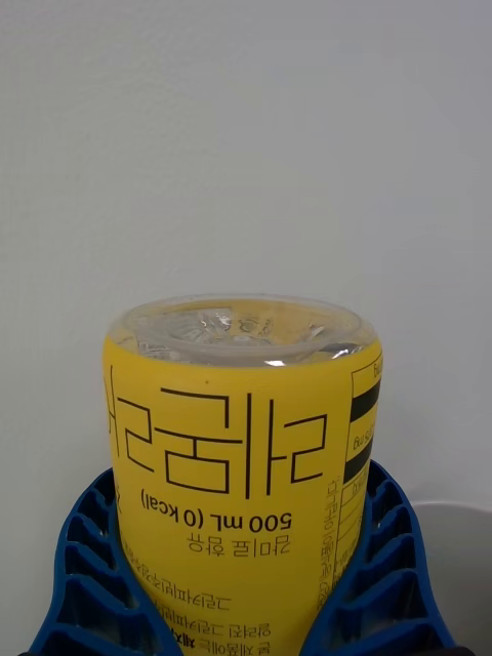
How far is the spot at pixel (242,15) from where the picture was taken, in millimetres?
201 mm
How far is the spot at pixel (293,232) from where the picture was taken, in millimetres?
242 mm
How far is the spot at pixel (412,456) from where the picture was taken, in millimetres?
361 mm
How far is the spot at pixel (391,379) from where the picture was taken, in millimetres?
320 mm
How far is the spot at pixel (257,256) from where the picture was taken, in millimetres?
232 mm
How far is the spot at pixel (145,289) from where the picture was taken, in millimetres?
203 mm
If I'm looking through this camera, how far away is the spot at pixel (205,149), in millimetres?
203 mm
